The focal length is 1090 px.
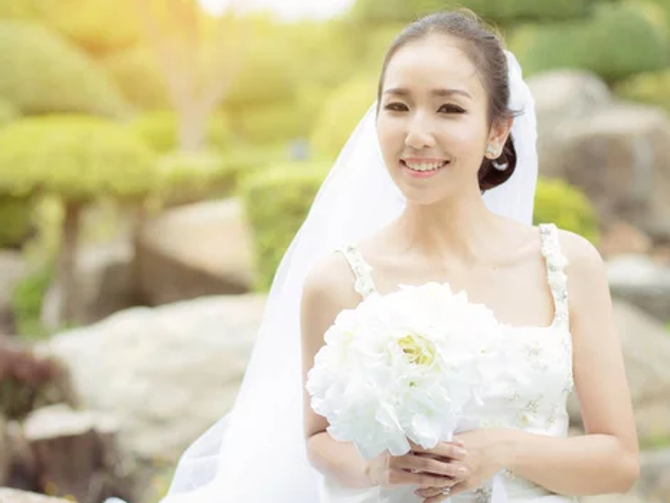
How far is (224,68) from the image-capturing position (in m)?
16.2

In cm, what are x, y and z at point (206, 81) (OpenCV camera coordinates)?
(-198, -263, 1674)

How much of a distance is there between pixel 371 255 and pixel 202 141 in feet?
44.3

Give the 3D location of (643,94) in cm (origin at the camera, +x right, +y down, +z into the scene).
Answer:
(460, -235, 1629)

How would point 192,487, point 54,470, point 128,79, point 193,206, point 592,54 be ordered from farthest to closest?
point 128,79
point 592,54
point 193,206
point 54,470
point 192,487

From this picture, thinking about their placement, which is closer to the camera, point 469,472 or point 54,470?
point 469,472

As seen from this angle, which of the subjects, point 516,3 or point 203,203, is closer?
point 203,203

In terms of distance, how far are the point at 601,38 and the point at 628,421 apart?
42.6ft

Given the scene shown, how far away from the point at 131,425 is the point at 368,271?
153 inches

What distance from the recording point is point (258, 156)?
47.6ft

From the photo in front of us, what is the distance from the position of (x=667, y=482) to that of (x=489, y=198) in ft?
10.5

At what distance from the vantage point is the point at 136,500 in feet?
18.5

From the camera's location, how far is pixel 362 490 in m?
2.36

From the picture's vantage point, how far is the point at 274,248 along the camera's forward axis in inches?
351

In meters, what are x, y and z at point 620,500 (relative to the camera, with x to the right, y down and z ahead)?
(1.42, 1.24, 5.42)

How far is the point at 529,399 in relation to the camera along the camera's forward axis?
2326 millimetres

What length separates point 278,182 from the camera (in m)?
8.90

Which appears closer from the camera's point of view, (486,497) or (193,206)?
(486,497)

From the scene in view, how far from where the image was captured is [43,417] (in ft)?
18.7

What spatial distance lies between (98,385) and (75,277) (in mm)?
4596

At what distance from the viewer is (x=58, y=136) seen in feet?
32.7

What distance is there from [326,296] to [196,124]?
44.4 feet

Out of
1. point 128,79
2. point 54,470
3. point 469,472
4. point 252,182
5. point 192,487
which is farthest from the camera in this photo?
point 128,79
